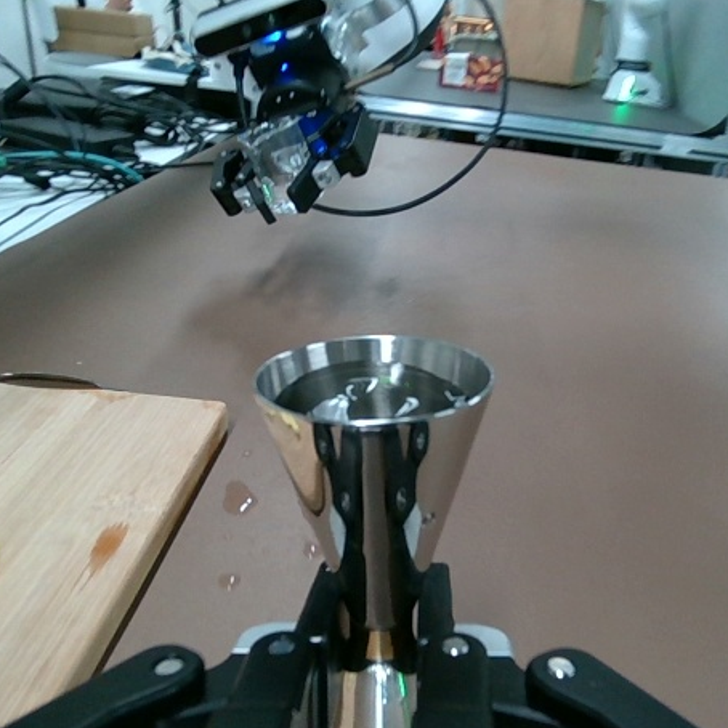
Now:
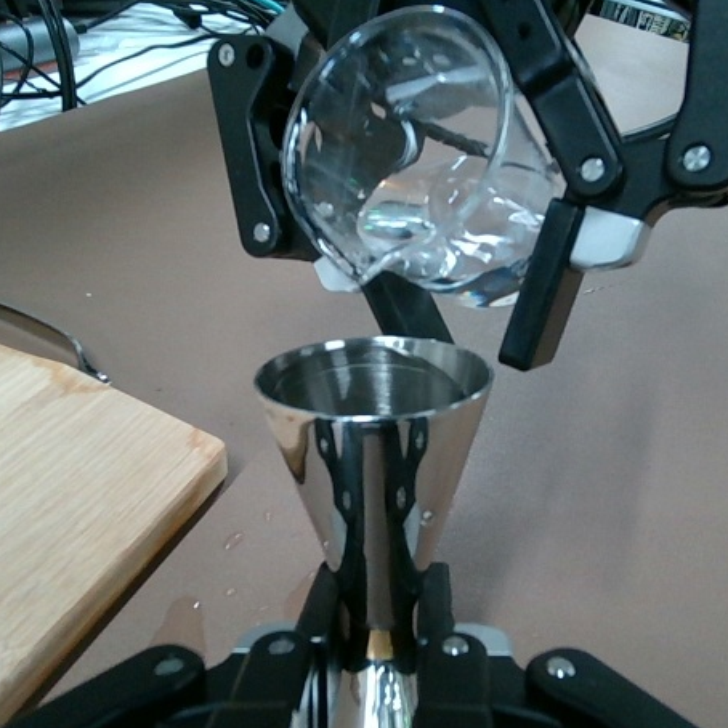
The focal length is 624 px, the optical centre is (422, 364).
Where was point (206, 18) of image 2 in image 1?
[54, 180]
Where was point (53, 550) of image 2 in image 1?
[153, 464]
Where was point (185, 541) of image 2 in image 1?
[219, 461]
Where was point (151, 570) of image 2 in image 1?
[206, 476]
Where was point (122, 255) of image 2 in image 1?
[89, 338]
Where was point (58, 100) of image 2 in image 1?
out of view
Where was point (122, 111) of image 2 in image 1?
[29, 253]
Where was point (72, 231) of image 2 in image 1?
[42, 331]
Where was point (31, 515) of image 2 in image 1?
[129, 454]
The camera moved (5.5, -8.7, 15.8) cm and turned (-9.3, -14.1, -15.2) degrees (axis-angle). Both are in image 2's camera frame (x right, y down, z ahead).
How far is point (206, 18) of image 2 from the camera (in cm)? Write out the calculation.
Same point in image 1: (54, 180)
Lens distortion: small
With the camera's turn undone = (54, 180) rotated by (9.3, 14.1, 15.2) degrees = (289, 18)
Parallax in x = 289 − 206 = 83 px
Pixels from centre = 289 − 422 = -133 px
Depth = (focal length × move right − pixels from centre × move ahead) ÷ parallax = (624 × 5.5 − (-133) × 15.8) ÷ 83 = (3432 − (-2101.4)) ÷ 83 = 5533.4 ÷ 83 = 66.7 cm
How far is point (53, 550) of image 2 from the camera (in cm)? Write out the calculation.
Same point in image 1: (153, 464)
Lens distortion: small
With the camera's turn undone = (153, 464) rotated by (9.3, 14.1, 15.2) degrees = (318, 310)
Parallax in x = 318 − 53 = 265 px
Pixels from centre = 318 − 422 = -104 px
Depth = (focal length × move right − pixels from centre × move ahead) ÷ parallax = (624 × 5.5 − (-104) × 15.8) ÷ 265 = (3432 − (-1643.2)) ÷ 265 = 5075.2 ÷ 265 = 19.2 cm
